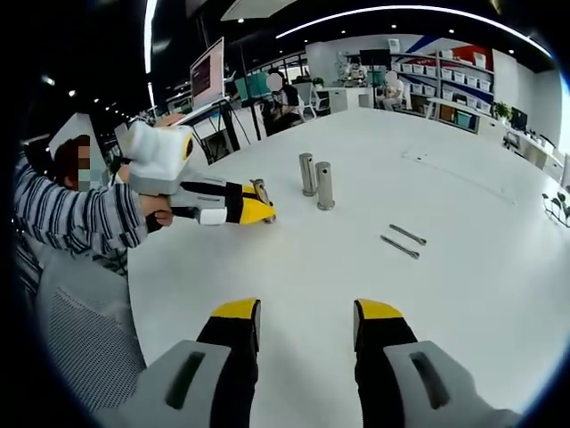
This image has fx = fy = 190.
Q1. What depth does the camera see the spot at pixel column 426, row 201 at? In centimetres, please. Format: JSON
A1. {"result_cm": 24.0}

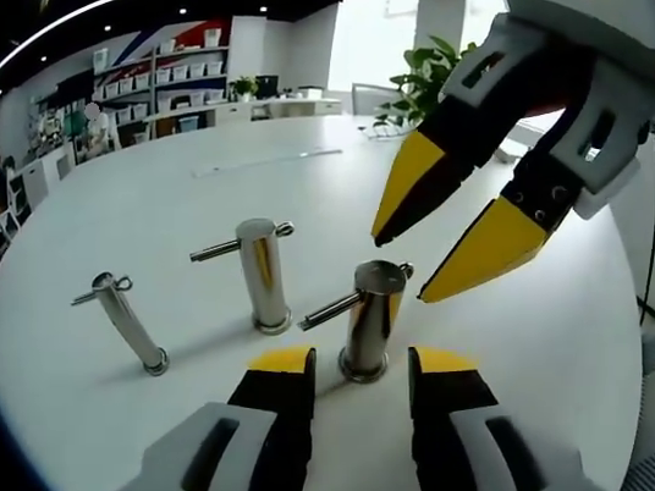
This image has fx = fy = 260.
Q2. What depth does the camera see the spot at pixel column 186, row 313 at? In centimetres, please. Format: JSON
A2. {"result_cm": 15.1}

